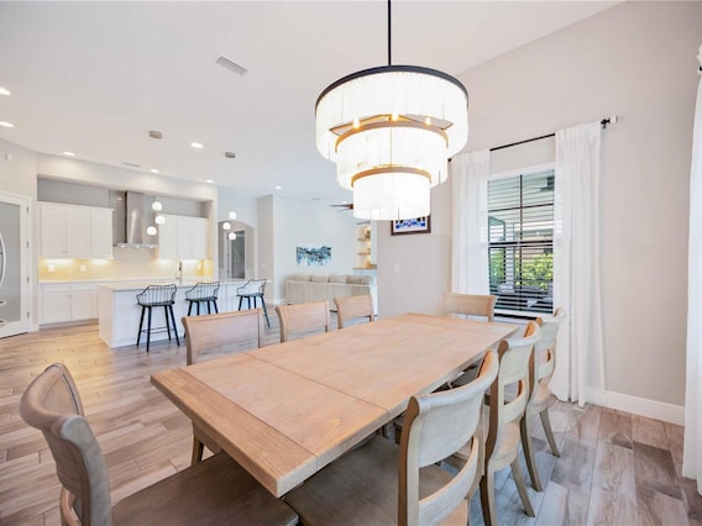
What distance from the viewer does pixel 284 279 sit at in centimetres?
902

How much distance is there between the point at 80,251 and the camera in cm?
646

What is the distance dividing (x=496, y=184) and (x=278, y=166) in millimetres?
4536

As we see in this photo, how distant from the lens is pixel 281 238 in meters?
8.95

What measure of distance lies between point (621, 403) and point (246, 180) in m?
7.61

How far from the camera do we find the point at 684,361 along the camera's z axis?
2206 millimetres

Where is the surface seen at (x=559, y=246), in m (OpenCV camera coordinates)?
(1.85, -0.15, 2.69)

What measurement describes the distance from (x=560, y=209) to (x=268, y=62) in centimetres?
315

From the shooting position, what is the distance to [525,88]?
9.68ft

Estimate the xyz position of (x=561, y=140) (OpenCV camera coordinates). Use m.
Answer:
(1.85, -1.08, 2.66)

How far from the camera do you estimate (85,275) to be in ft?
22.3

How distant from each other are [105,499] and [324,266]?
30.8 ft

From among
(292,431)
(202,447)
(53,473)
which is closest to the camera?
(292,431)

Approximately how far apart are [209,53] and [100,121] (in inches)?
101

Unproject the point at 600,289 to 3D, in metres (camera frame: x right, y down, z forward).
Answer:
(2.08, 0.22, 2.52)

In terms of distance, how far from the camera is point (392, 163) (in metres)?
1.62

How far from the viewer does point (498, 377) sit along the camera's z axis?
109 cm

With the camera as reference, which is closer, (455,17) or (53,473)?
(53,473)

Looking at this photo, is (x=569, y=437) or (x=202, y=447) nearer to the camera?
(x=202, y=447)

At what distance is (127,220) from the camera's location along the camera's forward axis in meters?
7.13

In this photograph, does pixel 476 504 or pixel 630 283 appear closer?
pixel 476 504

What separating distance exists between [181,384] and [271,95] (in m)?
3.62

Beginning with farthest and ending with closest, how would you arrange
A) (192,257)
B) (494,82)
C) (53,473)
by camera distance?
(192,257) > (494,82) > (53,473)
